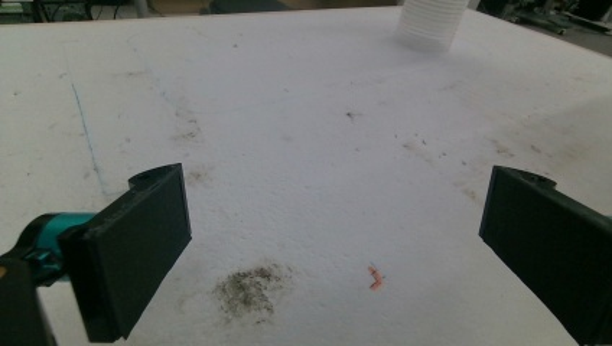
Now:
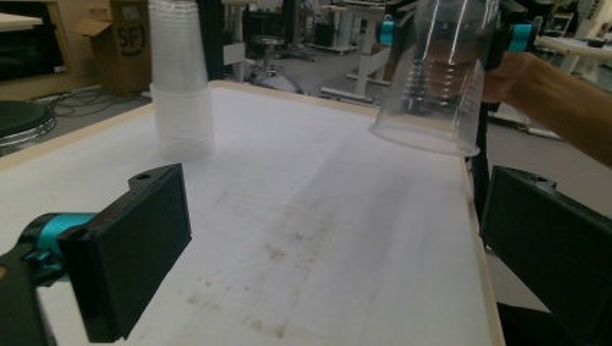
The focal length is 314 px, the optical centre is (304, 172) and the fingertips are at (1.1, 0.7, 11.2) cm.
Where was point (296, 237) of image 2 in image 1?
[532, 147]
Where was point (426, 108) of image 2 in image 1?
out of view
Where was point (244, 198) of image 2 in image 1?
[474, 96]
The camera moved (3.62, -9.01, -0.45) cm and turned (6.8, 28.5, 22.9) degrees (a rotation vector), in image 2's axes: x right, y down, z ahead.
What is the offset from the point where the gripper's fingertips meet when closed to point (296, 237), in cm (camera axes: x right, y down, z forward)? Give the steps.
Match in image 1: (532, 147)
Lens distortion: small
Corrected for the turn = (532, 147) rotated by (-6.8, -28.5, -22.9) degrees = (332, 142)
Parallax in y = 142 - 237 = -95 px
Pixels from centre = 142 - 172 = -30 px
Depth = (focal length · move down - pixels from centre · move ahead) / parallax = (314 · (-9.01) - (-30) · (-0.45)) / (-95) = (-2829.14 - 13.5) / (-95) = -2842.64 / (-95) = 29.9 cm
Right of the camera = (x - centre x) · depth / focal length = (296 - 304) · 29.9 / 314 = -0.8 cm
Down from the camera = (y - centre y) · depth / focal length = (237 - 172) · 29.9 / 314 = 6.2 cm
From the fingertips = (right, down, depth) - fingertips = (-0.8, 6.2, 29.9) - (1.1, 0.7, 11.2) = (-1.9, 5.5, 18.7) cm
Would the fingertips close on that exact spot? no
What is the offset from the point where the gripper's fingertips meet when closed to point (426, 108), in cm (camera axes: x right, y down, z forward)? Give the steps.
Match in image 1: out of view, so can't triangulate
Estimated depth ≈ 17.5 cm
Right of the camera = (x - centre x) · depth / focal length = (426 - 304) · 17.5 / 314 = 6.8 cm
Down from the camera = (y - centre y) · depth / focal length = (108 - 172) · 17.5 / 314 = -3.6 cm
From the fingertips = (right, down, depth) - fingertips = (6.8, -3.6, 17.5) - (1.1, 0.7, 11.2) = (5.7, -4.3, 6.3) cm
Would the fingertips close on that exact spot? no
